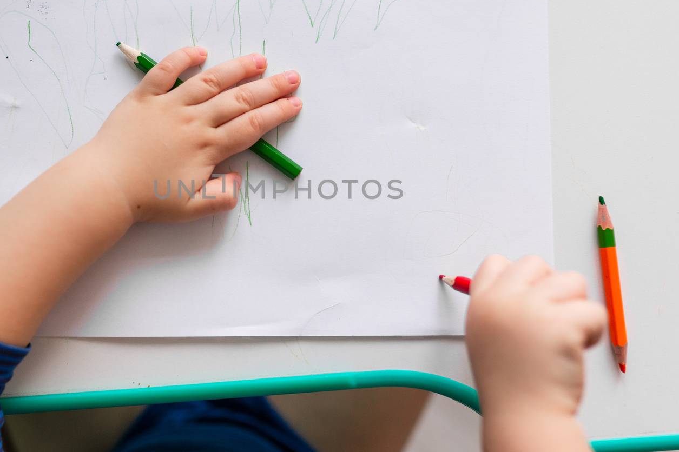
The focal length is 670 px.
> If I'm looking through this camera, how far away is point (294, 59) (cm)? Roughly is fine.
Roughly 33 centimetres
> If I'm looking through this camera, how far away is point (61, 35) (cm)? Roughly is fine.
Roughly 33 centimetres
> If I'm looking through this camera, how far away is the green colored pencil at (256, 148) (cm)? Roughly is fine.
Roughly 33 centimetres
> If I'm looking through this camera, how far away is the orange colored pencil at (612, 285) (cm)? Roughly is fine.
Roughly 32 centimetres
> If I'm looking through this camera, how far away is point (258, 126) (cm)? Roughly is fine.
Roughly 32 centimetres
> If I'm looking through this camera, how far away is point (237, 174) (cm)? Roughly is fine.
Roughly 33 centimetres
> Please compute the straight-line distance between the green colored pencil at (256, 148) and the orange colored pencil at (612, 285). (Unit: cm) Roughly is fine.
Roughly 18 centimetres
